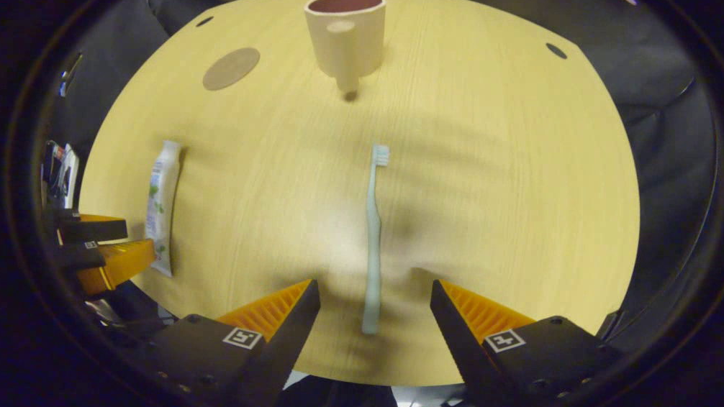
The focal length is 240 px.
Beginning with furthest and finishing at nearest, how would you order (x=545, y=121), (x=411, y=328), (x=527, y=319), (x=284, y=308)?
(x=545, y=121), (x=411, y=328), (x=284, y=308), (x=527, y=319)

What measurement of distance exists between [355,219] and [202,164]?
0.619 feet

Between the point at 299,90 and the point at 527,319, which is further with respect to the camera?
the point at 299,90

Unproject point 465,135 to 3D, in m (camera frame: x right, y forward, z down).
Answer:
(0.107, 0.213, -0.079)

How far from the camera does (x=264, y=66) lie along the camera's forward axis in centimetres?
23.9

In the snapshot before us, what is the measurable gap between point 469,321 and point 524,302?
0.478 feet

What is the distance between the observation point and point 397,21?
0.26 metres

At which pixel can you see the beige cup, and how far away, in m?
(345, 37), 0.134 m

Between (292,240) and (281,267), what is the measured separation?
0.03 m

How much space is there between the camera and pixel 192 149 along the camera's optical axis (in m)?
0.22

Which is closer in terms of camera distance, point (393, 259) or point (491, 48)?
point (393, 259)

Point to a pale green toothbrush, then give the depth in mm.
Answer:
[372,239], 188 mm

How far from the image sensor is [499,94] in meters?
0.22

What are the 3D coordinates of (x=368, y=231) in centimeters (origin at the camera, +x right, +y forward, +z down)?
(0.6, 19.1, 2.6)

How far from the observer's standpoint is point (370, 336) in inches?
6.87

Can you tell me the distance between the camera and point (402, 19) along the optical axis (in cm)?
25.6

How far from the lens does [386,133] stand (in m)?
0.21

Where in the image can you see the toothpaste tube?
(162,203)

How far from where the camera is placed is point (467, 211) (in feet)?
0.64

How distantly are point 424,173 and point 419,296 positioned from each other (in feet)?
0.41
